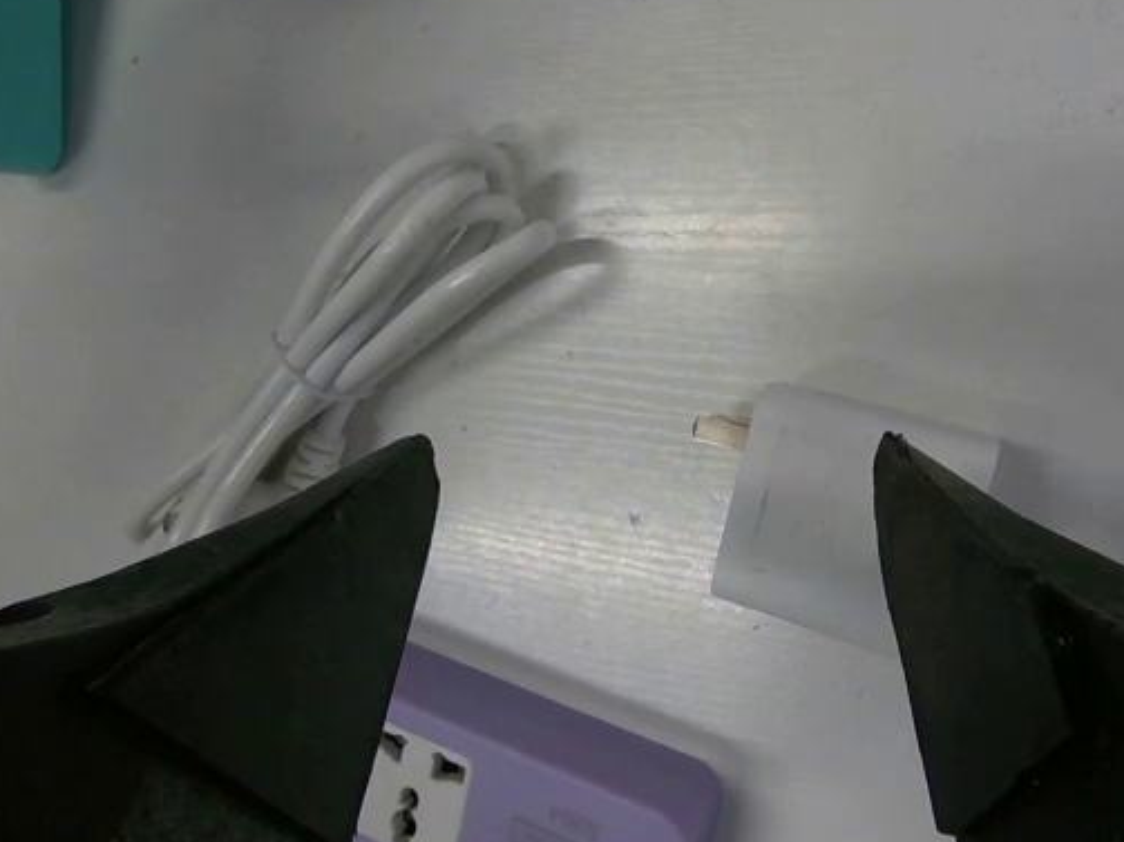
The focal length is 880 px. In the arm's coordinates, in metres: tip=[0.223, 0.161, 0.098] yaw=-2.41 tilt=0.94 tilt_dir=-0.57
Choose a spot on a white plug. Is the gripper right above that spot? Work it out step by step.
White plug: pixel (854, 517)
Spot straight below the gripper: (753, 437)
Offset right in the image: about 0.024 m
Offset up in the image: about -0.017 m
Image right, in the arm's axes = (cos(yaw), sin(yaw)) = (cos(-2.41), sin(-2.41)) = (-0.744, -0.668)
Image up, in the arm's axes = (-sin(yaw), cos(yaw)) = (0.668, -0.744)
Move = offset right * image right + offset up * image up = 0.024 * (-0.744, -0.668) + (-0.017) * (0.668, -0.744) = (-0.029, -0.003) m
Target = tip + move = (0.223, 0.161) + (-0.029, -0.003) = (0.194, 0.158) m
Length of the move = sqrt((-0.029)^2 + (-0.003)^2) = 0.029 m
Lined up (within 0.02 m)? 0.029 >= 0.02, so no
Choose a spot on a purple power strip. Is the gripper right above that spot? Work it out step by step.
Purple power strip: pixel (553, 807)
Spot straight below the gripper: (753, 437)
Offset right in the image: about -0.054 m
Offset up in the image: about -0.097 m
Image right, in the arm's axes = (cos(yaw), sin(yaw)) = (cos(-2.41), sin(-2.41)) = (-0.744, -0.668)
Image up, in the arm's axes = (-sin(yaw), cos(yaw)) = (0.668, -0.744)
Move = offset right * image right + offset up * image up = -0.054 * (-0.744, -0.668) + (-0.097) * (0.668, -0.744) = (-0.025, 0.108) m
Target = tip + move = (0.223, 0.161) + (-0.025, 0.108) = (0.198, 0.269) m
Length of the move = sqrt((-0.025)^2 + 0.108^2) = 0.111 m
Lined up (within 0.02 m)? 0.111 >= 0.02, so no
